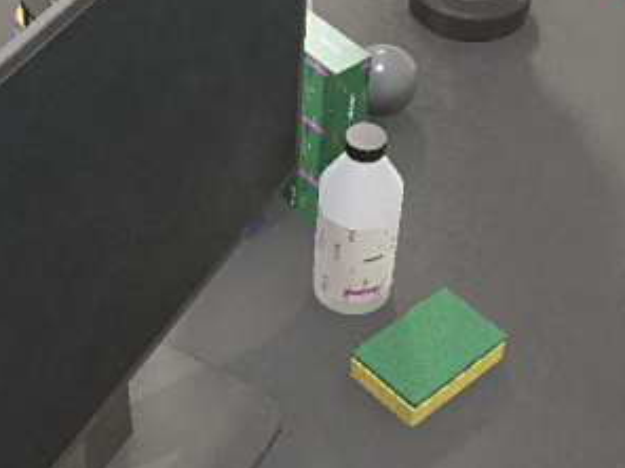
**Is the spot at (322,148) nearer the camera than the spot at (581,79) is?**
yes

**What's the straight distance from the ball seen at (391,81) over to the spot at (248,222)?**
about 26.6 centimetres

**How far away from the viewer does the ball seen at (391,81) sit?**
about 114.5 centimetres

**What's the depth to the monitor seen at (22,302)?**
about 67.6 centimetres

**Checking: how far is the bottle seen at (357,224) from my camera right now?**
about 94.7 centimetres

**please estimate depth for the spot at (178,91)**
about 75.5 centimetres

